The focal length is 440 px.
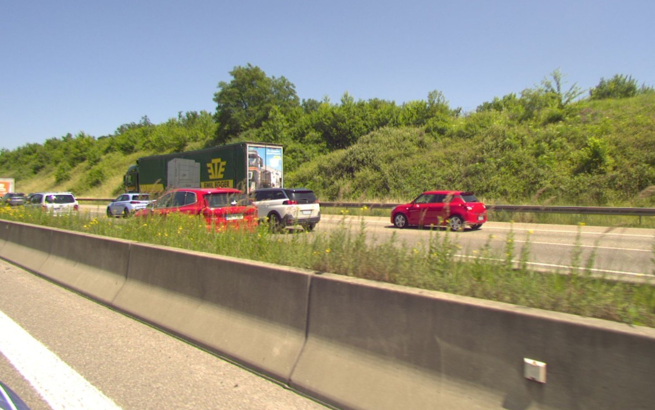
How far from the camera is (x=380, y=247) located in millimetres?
12719

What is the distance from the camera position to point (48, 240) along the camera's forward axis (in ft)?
27.8

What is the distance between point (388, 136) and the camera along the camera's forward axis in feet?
120

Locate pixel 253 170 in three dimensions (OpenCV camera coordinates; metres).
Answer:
(-3.90, -1.76, 23.76)

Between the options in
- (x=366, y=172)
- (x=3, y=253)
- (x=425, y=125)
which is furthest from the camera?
(x=425, y=125)

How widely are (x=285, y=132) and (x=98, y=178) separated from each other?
45.8 m

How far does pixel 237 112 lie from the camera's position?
2289 inches

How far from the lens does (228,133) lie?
5687 cm

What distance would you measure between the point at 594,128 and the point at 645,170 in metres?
6.87

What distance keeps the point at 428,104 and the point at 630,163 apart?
18044 millimetres

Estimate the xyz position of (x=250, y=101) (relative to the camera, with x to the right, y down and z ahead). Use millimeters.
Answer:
(-9883, -12967, 57329)

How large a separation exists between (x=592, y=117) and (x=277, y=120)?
28.4 metres

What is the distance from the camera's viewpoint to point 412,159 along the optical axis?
106ft

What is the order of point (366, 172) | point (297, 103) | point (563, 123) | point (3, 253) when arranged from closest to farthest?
point (3, 253)
point (563, 123)
point (366, 172)
point (297, 103)

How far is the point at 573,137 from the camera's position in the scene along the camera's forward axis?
25430 mm

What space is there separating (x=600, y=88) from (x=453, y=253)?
101ft

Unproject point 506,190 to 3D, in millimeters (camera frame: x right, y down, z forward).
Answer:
(10101, -772, 24257)

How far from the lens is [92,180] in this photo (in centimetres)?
7816

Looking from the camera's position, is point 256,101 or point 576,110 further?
point 256,101

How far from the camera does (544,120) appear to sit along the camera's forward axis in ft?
102

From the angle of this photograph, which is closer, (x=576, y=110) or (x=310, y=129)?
(x=576, y=110)

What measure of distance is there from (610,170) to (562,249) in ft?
43.3

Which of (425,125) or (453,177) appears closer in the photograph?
(453,177)
